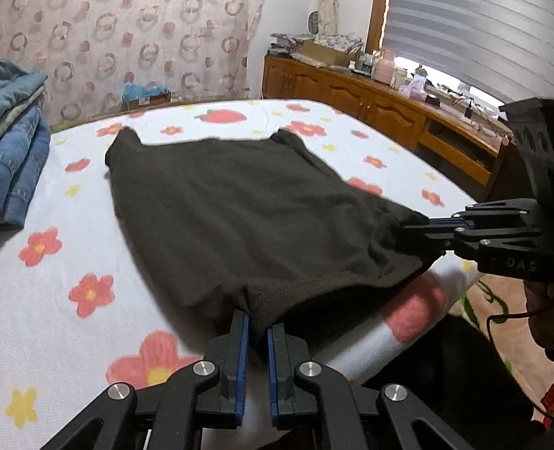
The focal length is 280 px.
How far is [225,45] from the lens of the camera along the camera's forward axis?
1671mm

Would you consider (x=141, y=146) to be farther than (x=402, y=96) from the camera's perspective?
No

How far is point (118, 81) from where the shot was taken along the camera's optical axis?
4.761ft

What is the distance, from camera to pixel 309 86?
166.6cm

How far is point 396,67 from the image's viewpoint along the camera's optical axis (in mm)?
1349

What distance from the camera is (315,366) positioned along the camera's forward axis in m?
0.075

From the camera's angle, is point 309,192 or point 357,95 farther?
point 357,95

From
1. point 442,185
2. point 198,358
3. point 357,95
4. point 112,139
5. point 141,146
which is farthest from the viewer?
point 357,95

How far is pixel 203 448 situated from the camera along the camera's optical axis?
91mm

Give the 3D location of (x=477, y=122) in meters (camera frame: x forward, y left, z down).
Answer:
(1.130, -1.084, -0.578)

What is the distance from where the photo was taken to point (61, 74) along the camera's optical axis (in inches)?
46.37

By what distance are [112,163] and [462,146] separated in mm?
1348

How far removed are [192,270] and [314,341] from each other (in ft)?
0.252

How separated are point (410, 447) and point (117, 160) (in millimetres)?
280

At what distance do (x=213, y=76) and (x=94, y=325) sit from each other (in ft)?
6.682

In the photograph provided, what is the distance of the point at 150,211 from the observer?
0.180 metres

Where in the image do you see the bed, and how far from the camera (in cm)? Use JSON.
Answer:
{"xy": [42, 306], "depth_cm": 12.0}

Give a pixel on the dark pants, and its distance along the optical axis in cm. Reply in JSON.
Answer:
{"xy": [247, 212], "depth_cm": 20.2}

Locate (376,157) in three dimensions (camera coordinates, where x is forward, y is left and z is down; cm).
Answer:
(36.0, -13.7, -9.5)
